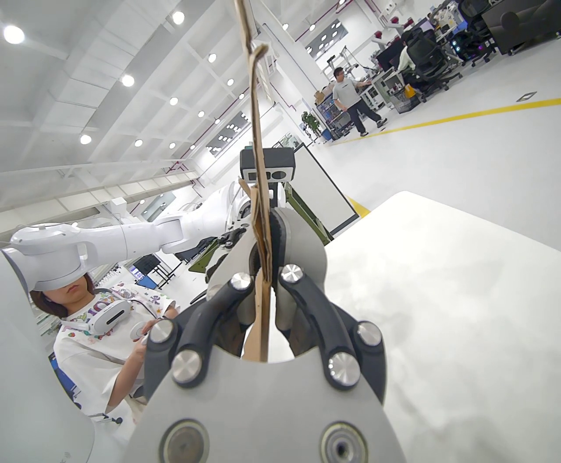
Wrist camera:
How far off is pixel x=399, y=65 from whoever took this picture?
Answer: About 260.4cm
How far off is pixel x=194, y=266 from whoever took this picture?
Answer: About 106.4cm
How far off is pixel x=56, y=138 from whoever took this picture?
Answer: About 373.7cm
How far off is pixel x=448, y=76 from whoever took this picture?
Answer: About 260.5cm
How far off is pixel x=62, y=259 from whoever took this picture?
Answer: About 40.3cm
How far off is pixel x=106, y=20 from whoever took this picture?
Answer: About 307.2cm
